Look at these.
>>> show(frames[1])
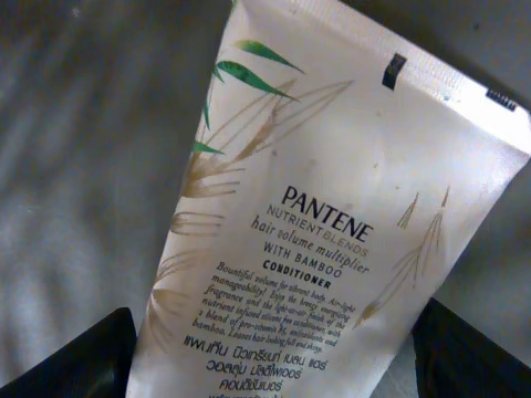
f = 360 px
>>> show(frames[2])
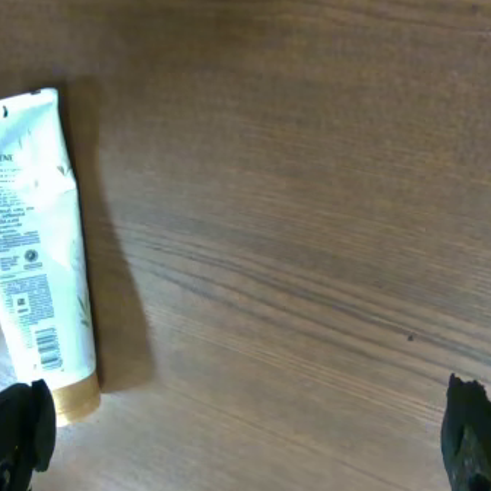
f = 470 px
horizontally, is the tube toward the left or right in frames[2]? left
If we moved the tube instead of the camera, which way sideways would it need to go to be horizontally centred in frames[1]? left
